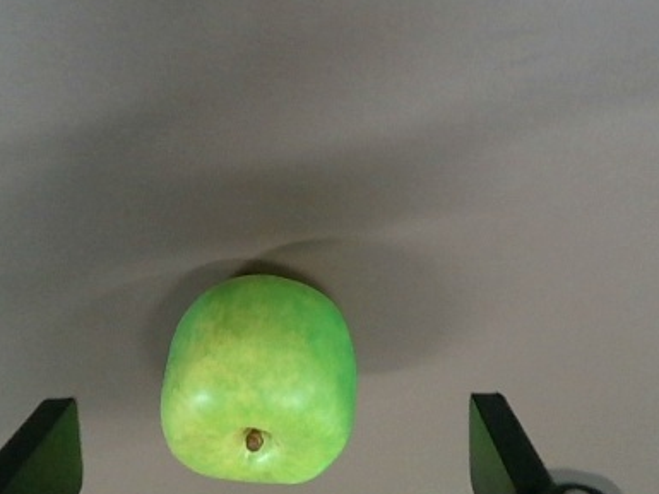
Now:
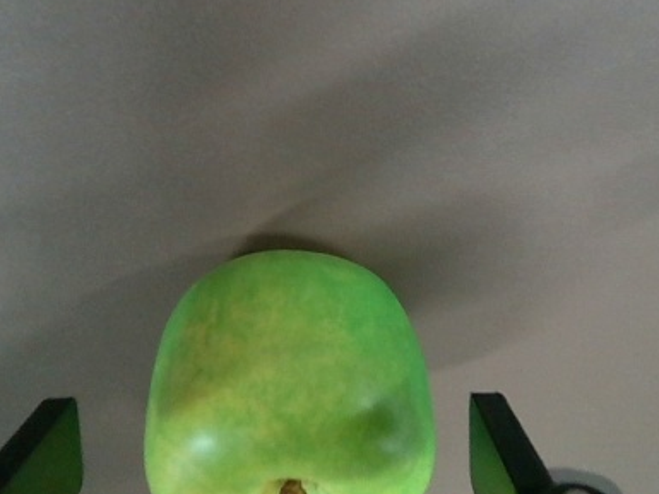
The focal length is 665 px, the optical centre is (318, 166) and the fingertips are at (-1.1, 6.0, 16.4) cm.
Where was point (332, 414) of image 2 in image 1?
[288, 391]
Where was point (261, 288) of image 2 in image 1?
[254, 302]
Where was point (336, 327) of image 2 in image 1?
[299, 336]
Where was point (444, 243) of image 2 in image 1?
[392, 280]
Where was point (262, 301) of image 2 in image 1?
[254, 312]
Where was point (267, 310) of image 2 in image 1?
[256, 318]
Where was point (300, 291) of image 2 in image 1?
[279, 309]
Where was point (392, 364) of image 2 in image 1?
[331, 366]
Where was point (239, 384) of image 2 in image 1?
[232, 363]
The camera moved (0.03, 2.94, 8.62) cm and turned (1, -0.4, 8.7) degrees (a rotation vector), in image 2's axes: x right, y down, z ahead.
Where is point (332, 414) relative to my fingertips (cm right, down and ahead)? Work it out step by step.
Same point in image 1: (288, 391)
Lens distortion: small
With the camera's turn undone = (288, 391) rotated by (-1, 0.4, -8.7) degrees = (328, 406)
Disparity in y = 406 − 414 = -8 px, too small to triangulate
Depth by eye ≈ 15.4 cm
Right of the camera = (x − centre x) × depth ÷ focal length = (332 − 318) × 15.4 ÷ 665 = 0.3 cm
Down from the camera = (y − centre y) × depth ÷ focal length = (414 − 166) × 15.4 ÷ 665 = 5.7 cm
From the fingertips = (right, down, depth) − fingertips = (0.3, 5.7, 15.4) − (-1.1, 6.0, 16.4) = (1.4, -0.3, -1.0) cm
If I closed now, would that point be between the fingertips? yes
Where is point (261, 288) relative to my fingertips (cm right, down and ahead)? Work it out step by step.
Same point in image 1: (254, 302)
Lens distortion: small
With the camera's turn undone = (254, 302) rotated by (-1, 0.4, -8.7) degrees = (281, 322)
Disparity in y = 322 − 288 = 34 px
Pixels from centre = 322 − 166 = 156 px
Depth = (focal length × move down − pixels from centre × move ahead) ÷ disparity = (665 × 2.94 − 156 × 8.62) ÷ 34 = (1955.1 − 1344.72) ÷ 34 = 610.38 ÷ 34 = 18.0 cm
Right of the camera = (x − centre x) × depth ÷ focal length = (261 − 318) × 18.0 ÷ 665 = -1.5 cm
Down from the camera = (y − centre y) × depth ÷ focal length = (288 − 166) × 18.0 ÷ 665 = 3.3 cm
From the fingertips = (right, down, depth) − fingertips = (-1.5, 3.3, 18.0) − (-1.1, 6.0, 16.4) = (-0.4, -2.7, 1.6) cm
If I closed now, would that point be between the fingertips? no
